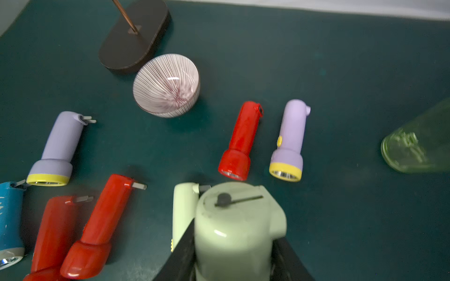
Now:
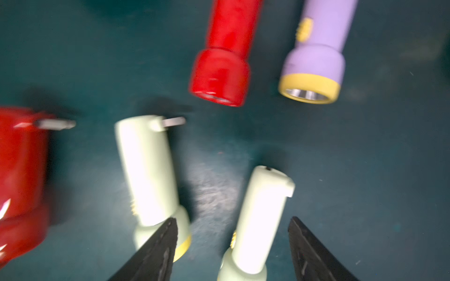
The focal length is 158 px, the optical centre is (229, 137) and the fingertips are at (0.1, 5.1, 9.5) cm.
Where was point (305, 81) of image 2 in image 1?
[283, 167]
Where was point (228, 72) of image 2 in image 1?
[238, 161]
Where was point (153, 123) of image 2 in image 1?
[194, 187]
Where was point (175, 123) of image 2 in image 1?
[206, 188]
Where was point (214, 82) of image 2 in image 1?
[231, 166]
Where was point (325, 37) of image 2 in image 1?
[290, 145]
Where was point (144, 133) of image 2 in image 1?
[189, 193]
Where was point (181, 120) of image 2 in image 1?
[209, 187]
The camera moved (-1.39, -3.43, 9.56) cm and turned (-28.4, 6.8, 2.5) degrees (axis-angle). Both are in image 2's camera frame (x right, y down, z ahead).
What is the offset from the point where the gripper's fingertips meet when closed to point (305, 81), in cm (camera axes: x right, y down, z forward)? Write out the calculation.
In image 1: (283, 167)
Lens distortion: small
Corrected for the turn = (283, 167) rotated by (28.4, -6.8, -2.5) degrees = (263, 85)
Shift in x = 263 - 305 = -42 px
Pixels from centre = 263 - 229 = 34 px
Depth = (focal length * move right - pixels from centre * move ahead) / shift = (158 * (-1.39) - 34 * 9.56) / (-42) = (-219.62 - 325.04) / (-42) = -544.66 / (-42) = 13.0 cm
Right of the camera ≈ 6.2 cm
Down from the camera ≈ -4.3 cm
From the fingertips = (right, down, depth) - fingertips = (6.2, -4.3, 13.0) - (0.1, 5.1, 9.5) = (6.1, -9.4, 3.5) cm
Between the fingers? no
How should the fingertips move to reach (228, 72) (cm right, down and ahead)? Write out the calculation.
In image 1: (238, 161)
Lens distortion: small
Corrected for the turn = (238, 161) rotated by (28.4, -6.8, -2.5) degrees = (218, 80)
Shift in x = 218 - 228 = -10 px
Pixels from centre = 218 - 229 = -11 px
Depth = (focal length * move right - pixels from centre * move ahead) / shift = (158 * (-1.39) - (-11) * 9.56) / (-10) = (-219.62 - (-105.16)) / (-10) = -114.46 / (-10) = 11.4 cm
Right of the camera ≈ -0.1 cm
Down from the camera ≈ -4.4 cm
From the fingertips = (right, down, depth) - fingertips = (-0.1, -4.4, 11.4) - (0.1, 5.1, 9.5) = (-0.2, -9.5, 1.9) cm
Between the fingers? no
